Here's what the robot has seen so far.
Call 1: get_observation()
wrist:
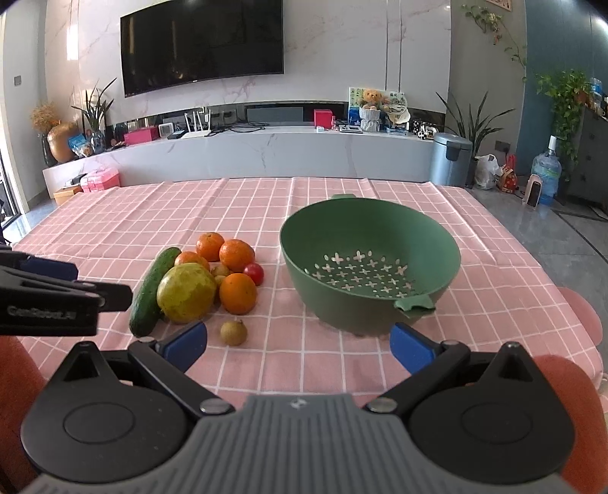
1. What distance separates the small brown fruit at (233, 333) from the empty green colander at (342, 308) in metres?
0.11
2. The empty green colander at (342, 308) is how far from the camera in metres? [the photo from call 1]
0.23
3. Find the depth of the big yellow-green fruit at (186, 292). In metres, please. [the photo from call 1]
0.26
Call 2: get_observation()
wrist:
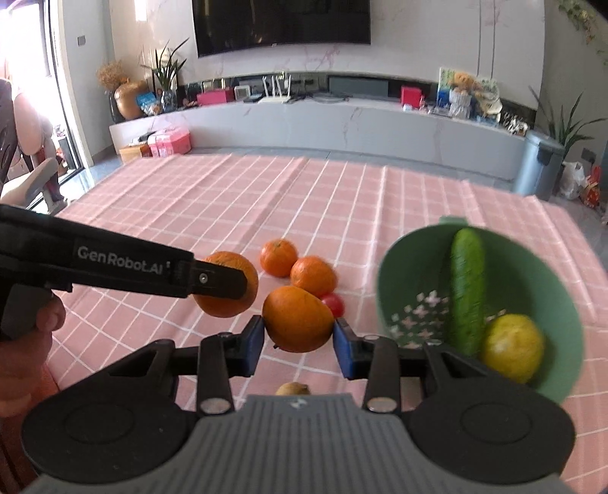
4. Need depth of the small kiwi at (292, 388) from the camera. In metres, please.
0.20
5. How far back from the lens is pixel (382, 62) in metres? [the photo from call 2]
1.41
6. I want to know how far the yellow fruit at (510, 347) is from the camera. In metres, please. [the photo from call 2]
0.17
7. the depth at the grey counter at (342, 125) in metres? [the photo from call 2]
1.55
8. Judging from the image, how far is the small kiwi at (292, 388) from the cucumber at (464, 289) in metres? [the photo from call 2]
0.16
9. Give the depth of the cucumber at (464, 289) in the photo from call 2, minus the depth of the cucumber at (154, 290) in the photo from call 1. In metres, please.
-0.08
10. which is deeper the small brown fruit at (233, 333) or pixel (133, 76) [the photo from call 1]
pixel (133, 76)
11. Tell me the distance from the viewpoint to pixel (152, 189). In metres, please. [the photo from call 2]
0.52
